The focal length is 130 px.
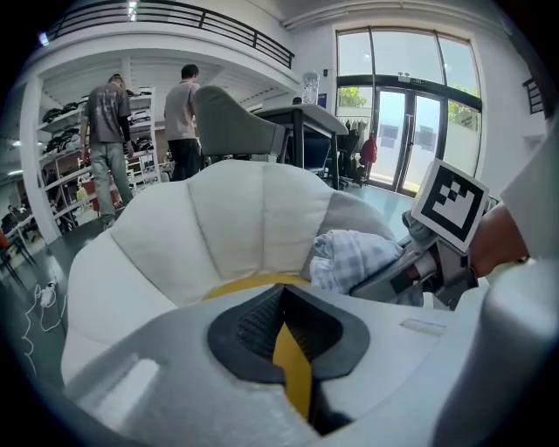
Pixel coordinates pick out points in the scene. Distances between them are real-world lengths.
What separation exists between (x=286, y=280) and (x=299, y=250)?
0.093m

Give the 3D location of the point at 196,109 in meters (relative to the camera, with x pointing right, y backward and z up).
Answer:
(-0.324, -0.369, 0.431)

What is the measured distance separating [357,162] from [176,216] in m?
3.177

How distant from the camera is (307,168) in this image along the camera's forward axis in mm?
918

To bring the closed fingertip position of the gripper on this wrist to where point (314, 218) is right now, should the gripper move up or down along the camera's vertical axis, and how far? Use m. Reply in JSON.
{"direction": "up", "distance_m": 0.059}

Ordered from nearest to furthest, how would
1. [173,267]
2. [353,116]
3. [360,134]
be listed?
[173,267], [360,134], [353,116]

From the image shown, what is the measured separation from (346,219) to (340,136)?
2.820 m

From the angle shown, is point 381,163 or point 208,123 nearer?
point 208,123

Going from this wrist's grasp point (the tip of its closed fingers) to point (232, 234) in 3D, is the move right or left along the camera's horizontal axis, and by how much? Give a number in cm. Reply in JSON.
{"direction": "left", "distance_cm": 13.4}

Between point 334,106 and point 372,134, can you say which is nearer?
point 372,134

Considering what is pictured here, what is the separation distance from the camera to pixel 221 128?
394mm

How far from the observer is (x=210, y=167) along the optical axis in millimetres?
366

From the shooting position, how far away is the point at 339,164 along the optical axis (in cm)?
207.3

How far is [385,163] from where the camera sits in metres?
2.390

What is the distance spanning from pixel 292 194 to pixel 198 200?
0.260 metres

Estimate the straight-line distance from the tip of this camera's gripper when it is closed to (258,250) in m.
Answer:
0.264

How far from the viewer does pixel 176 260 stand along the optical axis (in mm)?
256

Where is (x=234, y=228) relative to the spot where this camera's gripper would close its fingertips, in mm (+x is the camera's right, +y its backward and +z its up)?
(-130, -227, 33)

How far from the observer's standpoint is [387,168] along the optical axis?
2401 mm

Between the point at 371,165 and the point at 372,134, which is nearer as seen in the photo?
the point at 372,134

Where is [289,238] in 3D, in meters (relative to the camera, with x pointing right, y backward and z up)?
(0.024, -0.359, -0.050)

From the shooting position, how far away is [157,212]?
0.254 m

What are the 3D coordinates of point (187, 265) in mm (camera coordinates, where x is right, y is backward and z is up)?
(-223, -270, -108)

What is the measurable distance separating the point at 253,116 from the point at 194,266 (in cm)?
48.8

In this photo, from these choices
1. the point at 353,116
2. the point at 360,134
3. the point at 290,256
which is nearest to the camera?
the point at 290,256

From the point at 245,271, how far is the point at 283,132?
503 millimetres

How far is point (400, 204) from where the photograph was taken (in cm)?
179.1
